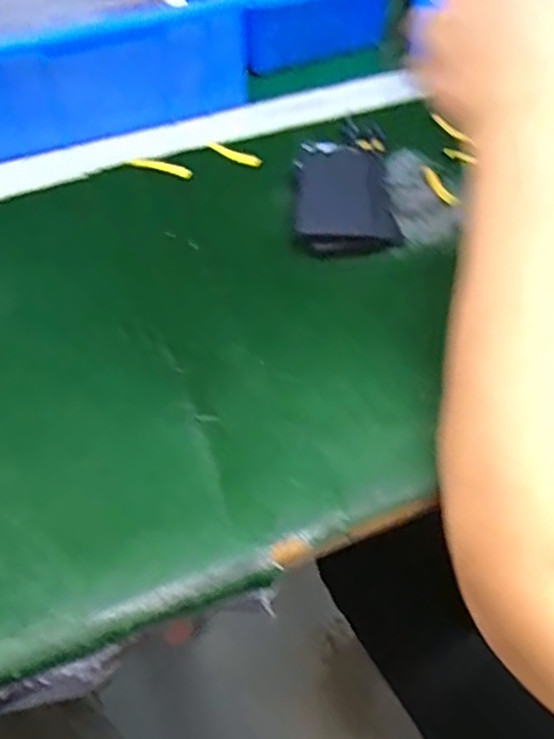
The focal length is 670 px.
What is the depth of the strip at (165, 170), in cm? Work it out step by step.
Opposite edges: (129, 161), (192, 177)
Physical span ≈ 4.6 cm
Span in pixels = √((192 - 129)² + (177 - 161)²) = 65 px
Depth = focal length × physical span / span in pixels = 670 × 4.6 / 65 = 47.4 cm
